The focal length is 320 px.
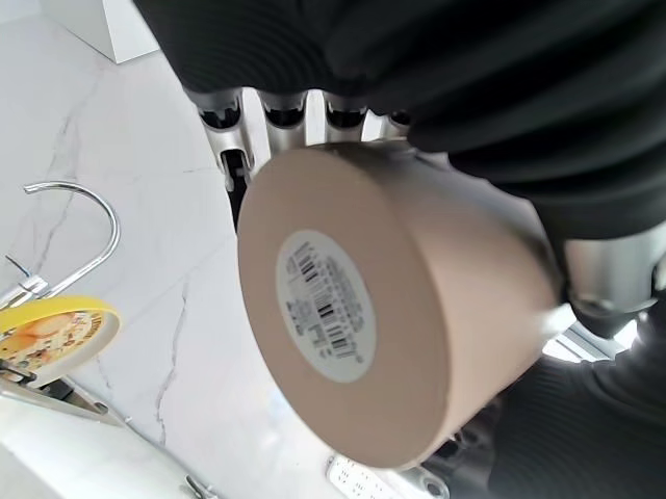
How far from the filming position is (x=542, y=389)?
0.402 feet

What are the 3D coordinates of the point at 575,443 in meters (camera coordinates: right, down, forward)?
(0.077, 0.058, 0.106)

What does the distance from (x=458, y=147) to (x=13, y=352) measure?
0.50 m

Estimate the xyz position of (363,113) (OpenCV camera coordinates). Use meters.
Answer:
(0.009, -0.054, 0.114)

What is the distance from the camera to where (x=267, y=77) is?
0.241 feet

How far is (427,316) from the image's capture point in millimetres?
85

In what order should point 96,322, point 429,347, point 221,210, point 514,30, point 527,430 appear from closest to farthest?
point 514,30 < point 429,347 < point 527,430 < point 96,322 < point 221,210

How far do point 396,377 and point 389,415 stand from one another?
0.048ft

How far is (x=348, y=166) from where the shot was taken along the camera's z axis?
85mm

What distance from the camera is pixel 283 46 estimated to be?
6.4cm

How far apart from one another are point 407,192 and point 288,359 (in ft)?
0.27

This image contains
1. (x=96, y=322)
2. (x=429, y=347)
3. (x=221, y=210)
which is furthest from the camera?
(x=221, y=210)

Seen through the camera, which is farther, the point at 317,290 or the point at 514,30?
the point at 317,290

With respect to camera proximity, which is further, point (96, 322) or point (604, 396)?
point (96, 322)

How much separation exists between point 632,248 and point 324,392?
0.319 feet

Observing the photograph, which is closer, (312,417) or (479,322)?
(479,322)

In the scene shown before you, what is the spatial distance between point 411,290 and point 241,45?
68 millimetres

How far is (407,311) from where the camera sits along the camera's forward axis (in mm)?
88

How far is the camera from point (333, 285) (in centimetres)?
10.0

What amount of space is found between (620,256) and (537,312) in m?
0.03

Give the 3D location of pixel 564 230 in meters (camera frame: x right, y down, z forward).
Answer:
(0.049, -0.008, 0.071)

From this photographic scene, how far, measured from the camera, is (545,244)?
0.09 meters

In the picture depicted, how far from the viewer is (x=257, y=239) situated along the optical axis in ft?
0.41
